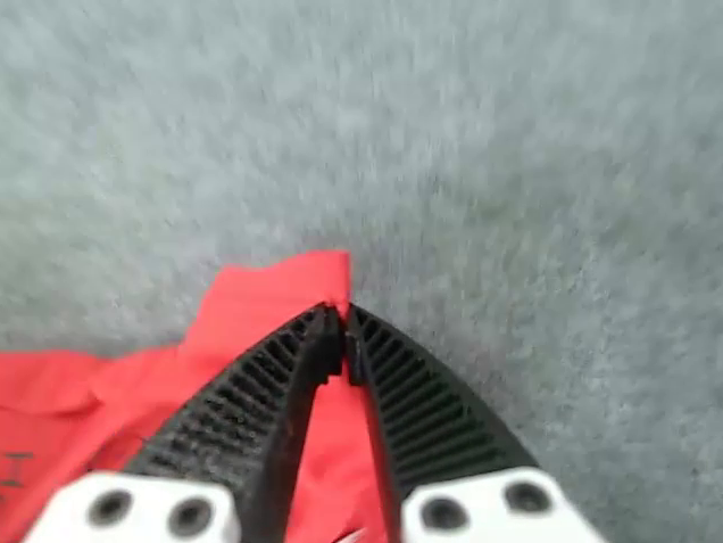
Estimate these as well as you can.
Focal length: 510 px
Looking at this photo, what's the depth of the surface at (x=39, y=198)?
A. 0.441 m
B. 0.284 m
B
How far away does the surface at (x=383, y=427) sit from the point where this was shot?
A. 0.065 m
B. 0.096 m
B
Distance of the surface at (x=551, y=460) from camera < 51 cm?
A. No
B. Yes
B
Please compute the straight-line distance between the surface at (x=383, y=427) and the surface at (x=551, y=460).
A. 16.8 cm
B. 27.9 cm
A
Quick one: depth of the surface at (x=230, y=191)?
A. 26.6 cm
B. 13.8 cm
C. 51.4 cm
A
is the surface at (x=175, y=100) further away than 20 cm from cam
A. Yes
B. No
A
